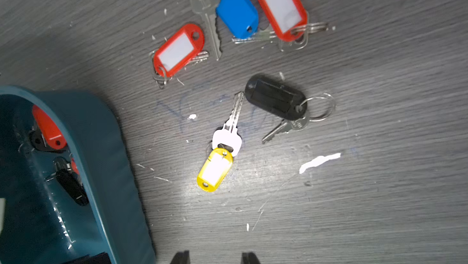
Down or up in the picture: which way must the yellow-tagged key near 218,163 go to end up at the black-tagged key near 269,95?
=> Up
Is the yellow-tagged key near 218,163 less wide than 0.037 m? Write 1 for yes and 0 for no.
=> 1
